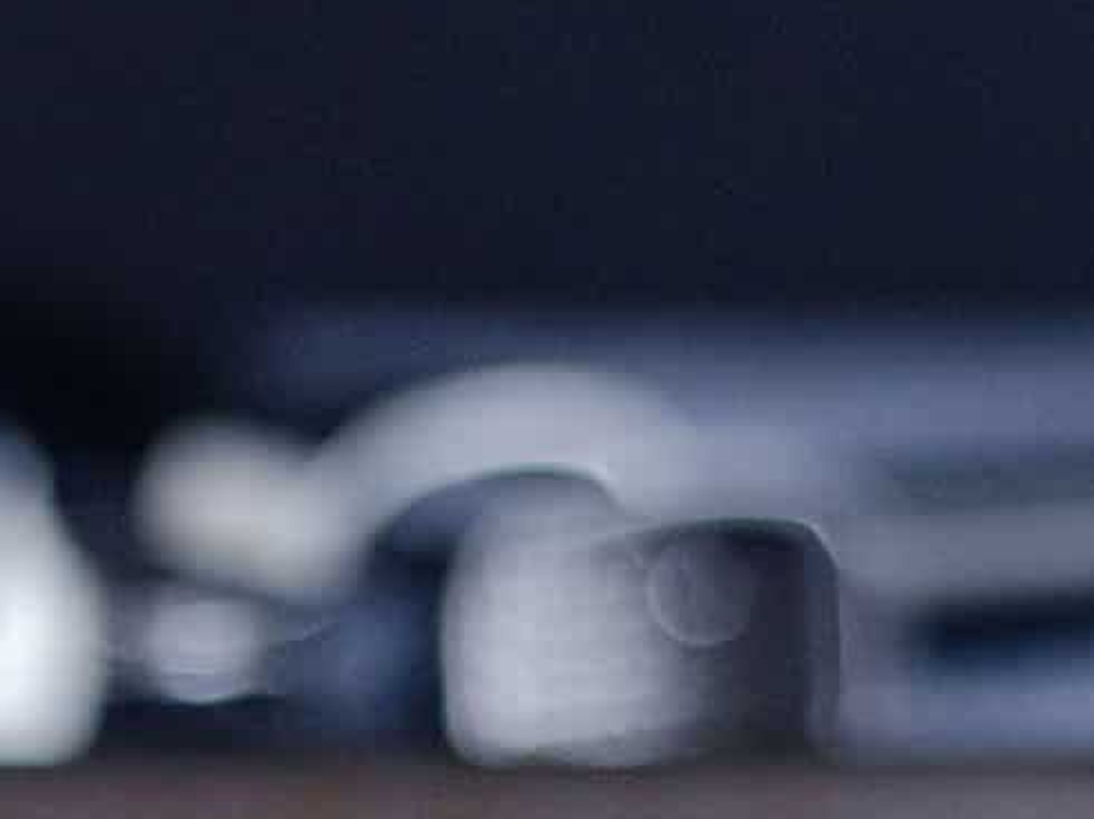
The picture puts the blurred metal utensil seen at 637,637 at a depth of 77.8 cm.
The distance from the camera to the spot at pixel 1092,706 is 84.2 cm.
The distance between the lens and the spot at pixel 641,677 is 77.6 cm.
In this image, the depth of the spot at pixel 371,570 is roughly 83.6 cm.
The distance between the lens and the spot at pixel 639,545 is 77.9 cm.
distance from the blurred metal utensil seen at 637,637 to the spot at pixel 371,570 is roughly 6.6 cm
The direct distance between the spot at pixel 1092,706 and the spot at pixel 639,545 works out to 9.5 cm.
